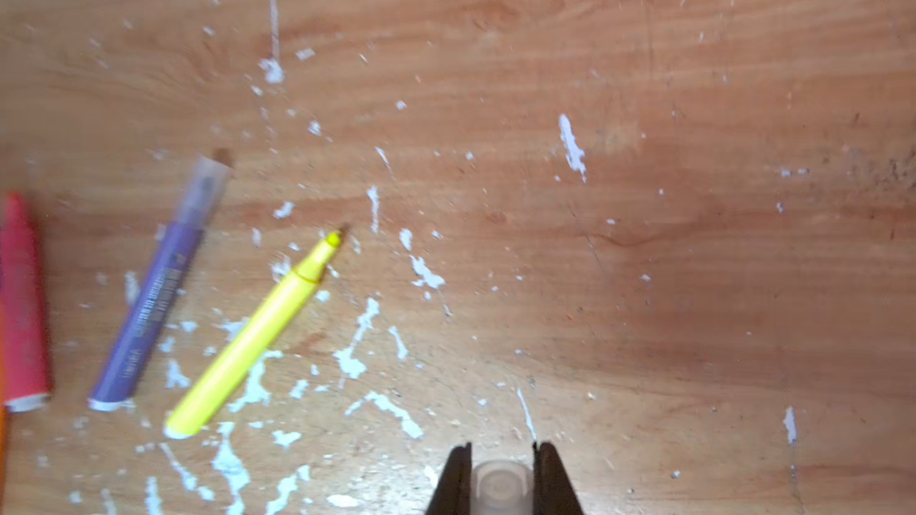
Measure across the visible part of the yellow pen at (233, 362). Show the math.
Physical size ≈ 12.4 cm
Endpoints: (171, 438), (340, 233)
Size in pixels = sqrt((340 - 171)^2 + (438 - 233)^2) = 266 px
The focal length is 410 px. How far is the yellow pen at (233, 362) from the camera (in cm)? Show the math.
Depth = focal length * physical size / size in pixels = 410 * 12.4 / 266 = 19.1 cm
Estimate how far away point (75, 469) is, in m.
0.225
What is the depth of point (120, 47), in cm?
26.4
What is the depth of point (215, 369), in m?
0.202
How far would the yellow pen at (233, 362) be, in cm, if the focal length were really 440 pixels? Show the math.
Depth = focal length * physical size / size in pixels = 440 * 12.4 / 266 = 20.5 cm
